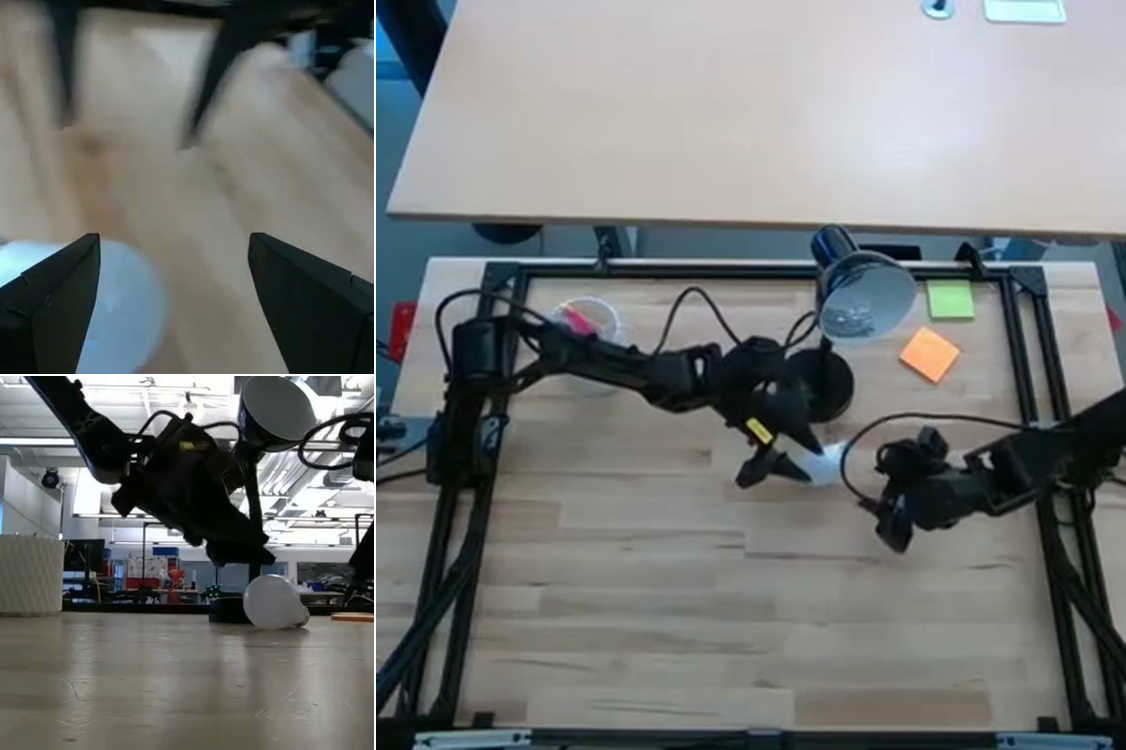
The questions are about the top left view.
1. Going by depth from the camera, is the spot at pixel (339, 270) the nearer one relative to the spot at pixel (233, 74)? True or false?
true
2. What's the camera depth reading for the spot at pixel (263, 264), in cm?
9.9
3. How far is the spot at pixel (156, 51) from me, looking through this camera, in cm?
35.8
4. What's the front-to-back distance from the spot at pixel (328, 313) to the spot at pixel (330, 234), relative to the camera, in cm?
19.9
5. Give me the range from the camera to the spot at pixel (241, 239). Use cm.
23.4
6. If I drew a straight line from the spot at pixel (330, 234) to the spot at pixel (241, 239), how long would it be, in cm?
8.1
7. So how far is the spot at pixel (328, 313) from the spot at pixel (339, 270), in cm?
1.4
